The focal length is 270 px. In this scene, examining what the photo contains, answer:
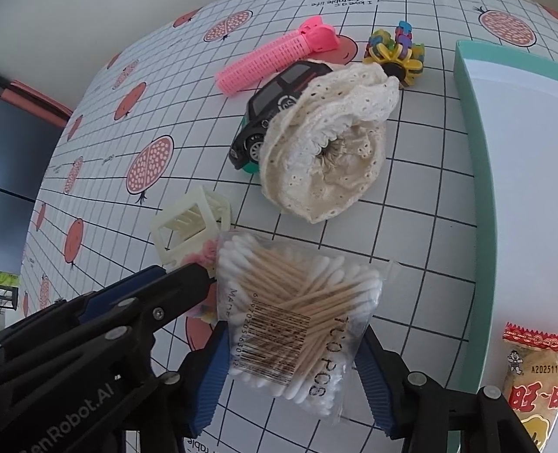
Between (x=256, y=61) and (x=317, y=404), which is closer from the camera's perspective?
(x=317, y=404)

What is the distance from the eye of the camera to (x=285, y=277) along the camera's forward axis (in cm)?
11.0

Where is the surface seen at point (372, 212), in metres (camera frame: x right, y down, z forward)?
(0.056, -0.009, 0.152)

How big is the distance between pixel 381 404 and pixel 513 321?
0.099 meters

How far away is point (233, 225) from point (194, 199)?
0.034 meters

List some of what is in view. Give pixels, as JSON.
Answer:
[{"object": "colourful clip", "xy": [399, 50]}, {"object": "snack packet", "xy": [542, 381]}, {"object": "teal-rimmed white tray", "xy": [481, 220]}, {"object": "cream lace scrunchie", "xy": [329, 154]}]

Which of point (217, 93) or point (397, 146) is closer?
point (397, 146)

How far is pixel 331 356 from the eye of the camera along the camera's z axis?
103mm

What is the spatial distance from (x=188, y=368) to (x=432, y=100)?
207 millimetres

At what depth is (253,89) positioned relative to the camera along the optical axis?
22.3 centimetres

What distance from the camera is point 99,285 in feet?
0.888

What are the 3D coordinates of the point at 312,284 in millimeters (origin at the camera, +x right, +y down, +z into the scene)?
(14, 24, 108)

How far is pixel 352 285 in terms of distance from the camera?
0.342 feet

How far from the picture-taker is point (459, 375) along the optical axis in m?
0.105

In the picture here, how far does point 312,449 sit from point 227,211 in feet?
0.579

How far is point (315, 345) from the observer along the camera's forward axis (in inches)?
4.14

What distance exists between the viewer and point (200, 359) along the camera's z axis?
8.4cm
